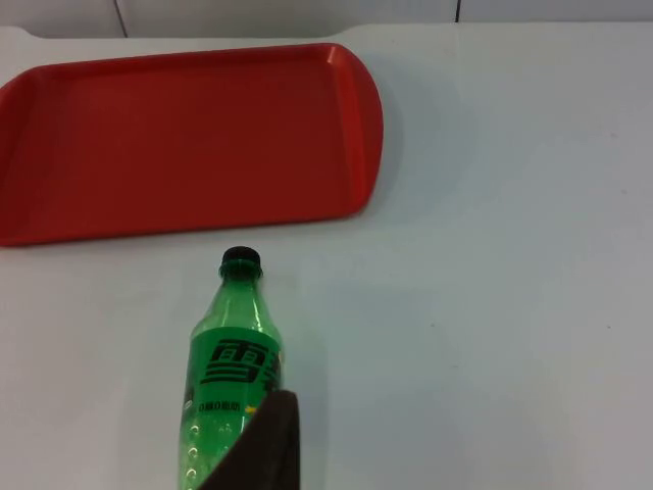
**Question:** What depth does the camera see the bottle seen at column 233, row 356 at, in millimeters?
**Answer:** Its depth is about 378 mm.

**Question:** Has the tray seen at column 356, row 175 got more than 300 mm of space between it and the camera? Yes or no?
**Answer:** Yes

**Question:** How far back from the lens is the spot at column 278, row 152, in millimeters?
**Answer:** The camera is 584 mm from the spot at column 278, row 152.

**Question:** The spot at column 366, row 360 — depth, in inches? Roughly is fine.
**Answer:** Roughly 17 in from the viewpoint.

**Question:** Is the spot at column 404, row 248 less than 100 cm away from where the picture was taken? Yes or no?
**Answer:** Yes

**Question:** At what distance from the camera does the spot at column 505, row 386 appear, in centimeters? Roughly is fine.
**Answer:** 42 cm.

